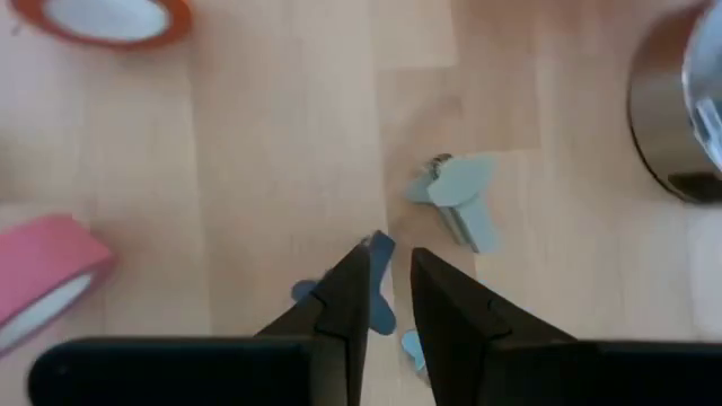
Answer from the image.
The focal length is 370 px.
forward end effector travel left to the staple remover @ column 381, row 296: 0.07 metres.
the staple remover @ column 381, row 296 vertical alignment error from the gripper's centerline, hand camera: 0.06 metres down.
